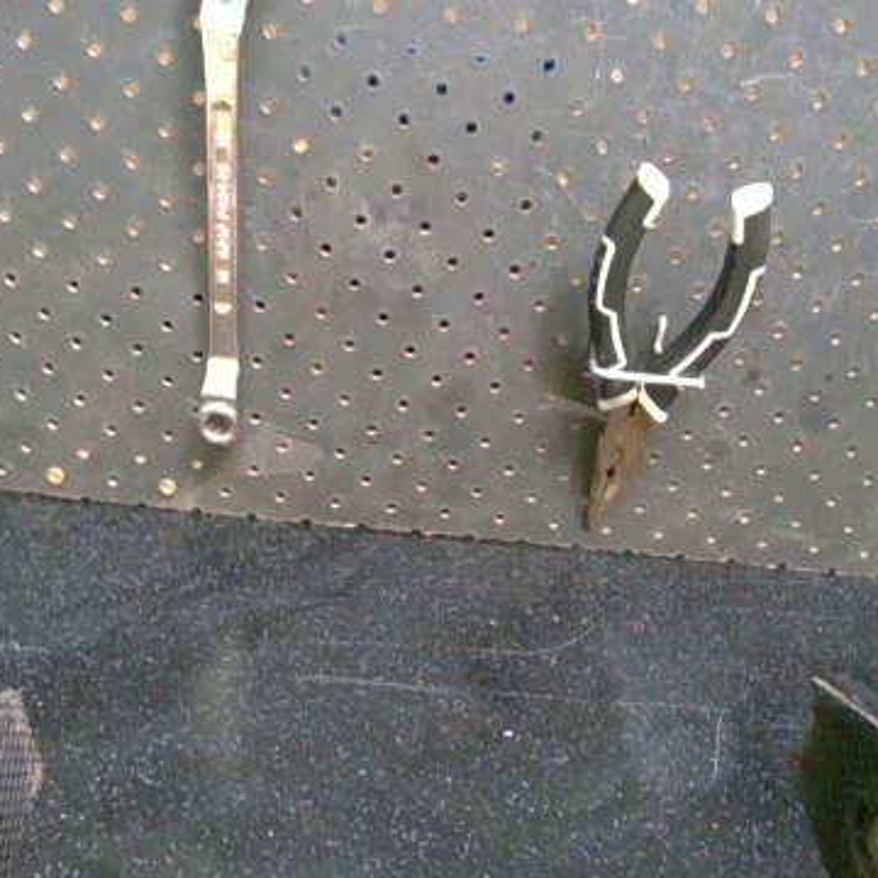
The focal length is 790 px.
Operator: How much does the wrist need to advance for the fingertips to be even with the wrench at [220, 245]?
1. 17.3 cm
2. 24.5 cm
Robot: 2
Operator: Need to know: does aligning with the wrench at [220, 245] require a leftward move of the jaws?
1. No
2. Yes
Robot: 2
